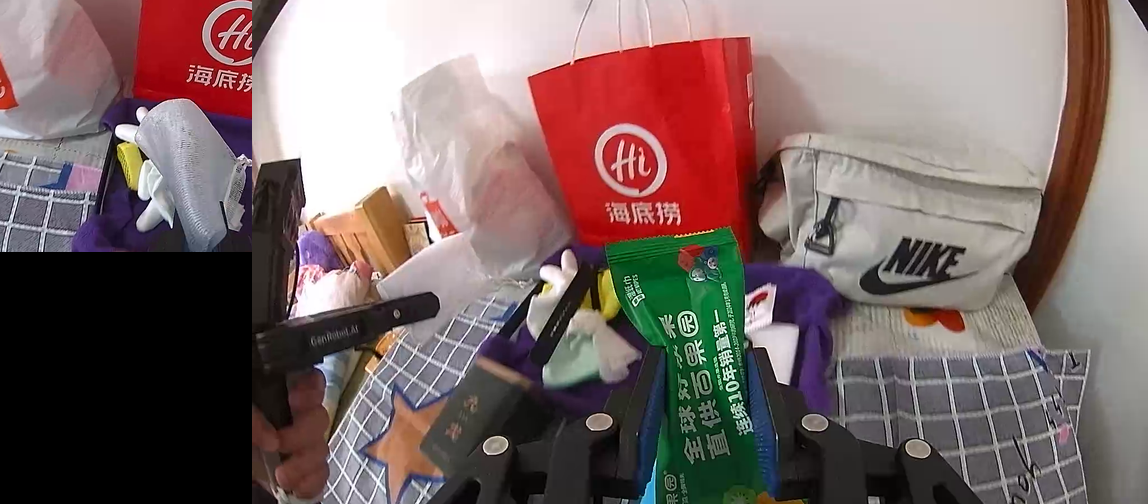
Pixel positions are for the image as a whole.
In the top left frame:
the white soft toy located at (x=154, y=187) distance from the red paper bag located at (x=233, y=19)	19.7 centimeters.
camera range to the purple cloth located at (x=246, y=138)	35.3 centimeters.
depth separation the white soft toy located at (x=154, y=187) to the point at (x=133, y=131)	5.2 centimeters.
